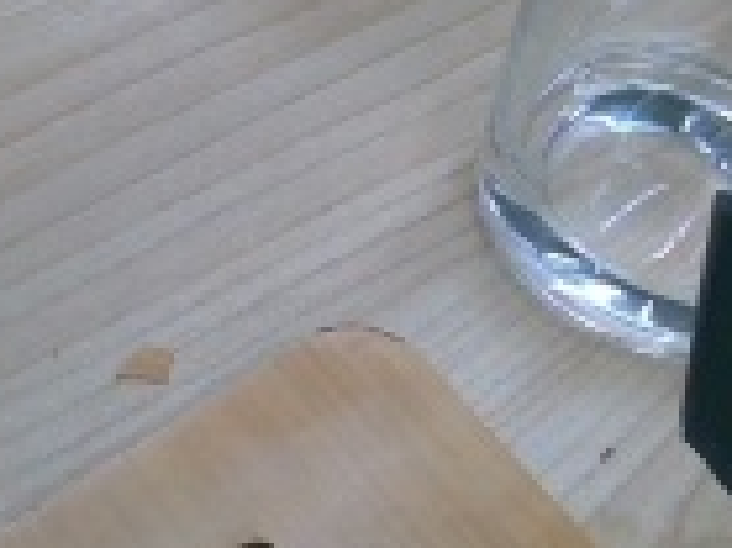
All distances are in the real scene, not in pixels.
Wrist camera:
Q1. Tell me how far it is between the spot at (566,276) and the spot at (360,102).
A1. 5.2 cm

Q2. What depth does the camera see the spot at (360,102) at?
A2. 22.2 cm

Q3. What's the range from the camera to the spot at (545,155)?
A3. 19.2 cm

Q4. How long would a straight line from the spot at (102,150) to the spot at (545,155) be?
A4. 7.8 cm

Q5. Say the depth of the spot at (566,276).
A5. 20.1 cm

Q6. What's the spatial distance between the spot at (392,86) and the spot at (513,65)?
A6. 3.9 cm

